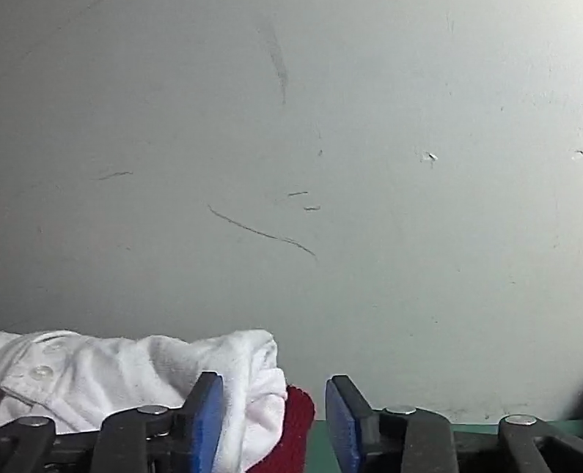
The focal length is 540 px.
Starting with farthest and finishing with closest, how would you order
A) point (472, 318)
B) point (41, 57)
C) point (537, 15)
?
point (472, 318), point (41, 57), point (537, 15)

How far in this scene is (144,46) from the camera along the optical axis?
284 millimetres

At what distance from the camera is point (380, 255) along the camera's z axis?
318mm

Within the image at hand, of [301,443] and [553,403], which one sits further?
[553,403]

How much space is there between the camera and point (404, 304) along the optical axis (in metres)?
0.329

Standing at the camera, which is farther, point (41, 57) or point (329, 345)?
point (329, 345)

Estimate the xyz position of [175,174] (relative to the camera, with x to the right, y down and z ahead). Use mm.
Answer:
(-67, -36, 312)

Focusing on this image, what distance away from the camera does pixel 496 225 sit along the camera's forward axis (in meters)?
0.304

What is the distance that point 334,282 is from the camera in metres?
0.328

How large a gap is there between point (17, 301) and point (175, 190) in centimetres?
15.5

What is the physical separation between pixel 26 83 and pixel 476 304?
12.09 inches

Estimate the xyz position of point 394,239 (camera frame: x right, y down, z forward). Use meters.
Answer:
(0.059, 0.001, 0.313)

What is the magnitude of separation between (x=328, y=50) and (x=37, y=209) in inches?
8.15

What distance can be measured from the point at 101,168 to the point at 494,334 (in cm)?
26.5

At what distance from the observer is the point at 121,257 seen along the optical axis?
1.103ft

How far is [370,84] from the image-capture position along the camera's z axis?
282 millimetres

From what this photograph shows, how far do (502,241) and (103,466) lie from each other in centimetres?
28.1

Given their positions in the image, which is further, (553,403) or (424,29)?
(553,403)

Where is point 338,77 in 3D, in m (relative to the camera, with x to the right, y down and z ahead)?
(0.025, -0.084, 0.282)

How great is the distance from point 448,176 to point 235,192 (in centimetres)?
12.1

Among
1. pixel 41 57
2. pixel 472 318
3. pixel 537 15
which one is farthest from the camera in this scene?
pixel 472 318

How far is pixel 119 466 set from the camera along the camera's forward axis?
2.85 inches

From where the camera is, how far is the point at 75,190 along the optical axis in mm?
322
